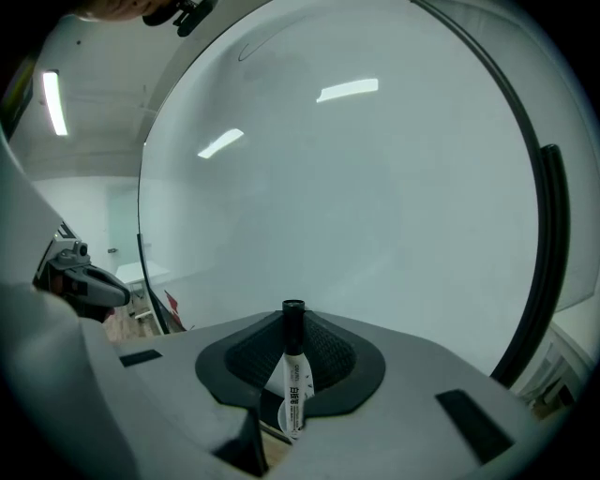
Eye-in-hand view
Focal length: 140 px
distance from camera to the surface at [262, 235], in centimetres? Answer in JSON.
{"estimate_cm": 12.2}
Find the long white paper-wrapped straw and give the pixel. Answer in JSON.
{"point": null}
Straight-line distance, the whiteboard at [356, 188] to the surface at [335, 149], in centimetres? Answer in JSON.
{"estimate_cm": 3.2}
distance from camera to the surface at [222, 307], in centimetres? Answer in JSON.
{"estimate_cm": 16.9}
